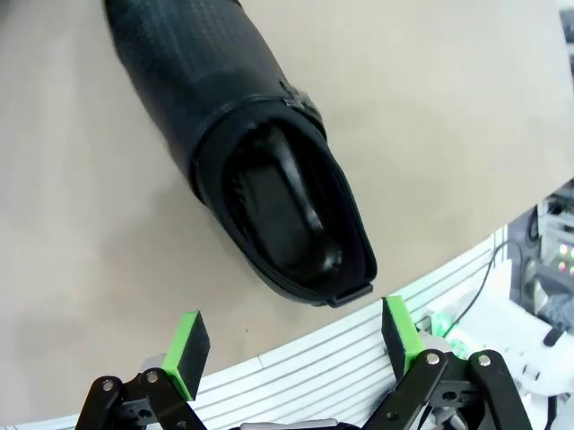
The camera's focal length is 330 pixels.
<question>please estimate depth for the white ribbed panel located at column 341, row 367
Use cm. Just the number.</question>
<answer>49.8</answer>
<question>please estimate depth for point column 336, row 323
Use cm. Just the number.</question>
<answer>47.1</answer>
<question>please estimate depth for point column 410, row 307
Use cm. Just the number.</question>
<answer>51.4</answer>
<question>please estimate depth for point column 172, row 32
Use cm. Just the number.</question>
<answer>15.0</answer>
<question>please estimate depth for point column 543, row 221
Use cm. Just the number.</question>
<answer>192.2</answer>
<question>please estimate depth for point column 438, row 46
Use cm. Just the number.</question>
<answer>26.1</answer>
